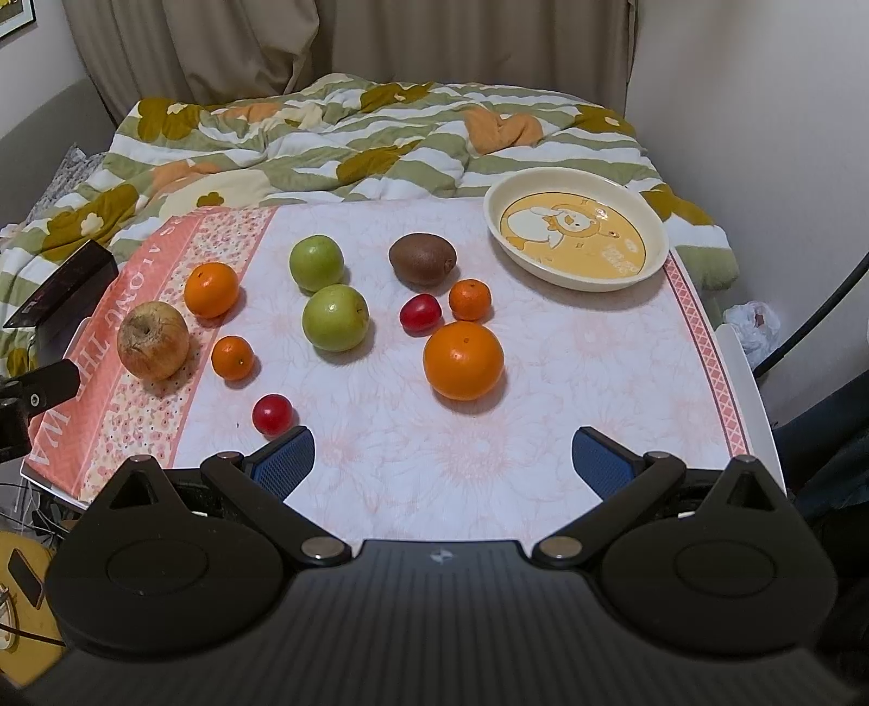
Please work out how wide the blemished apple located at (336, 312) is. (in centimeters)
5.4

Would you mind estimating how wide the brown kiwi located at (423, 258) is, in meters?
0.061

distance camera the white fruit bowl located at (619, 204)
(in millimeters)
433

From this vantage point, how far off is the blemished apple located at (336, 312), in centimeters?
30.2

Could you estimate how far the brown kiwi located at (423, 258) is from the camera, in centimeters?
35.2

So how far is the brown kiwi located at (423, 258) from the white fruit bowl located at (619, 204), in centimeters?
25.9

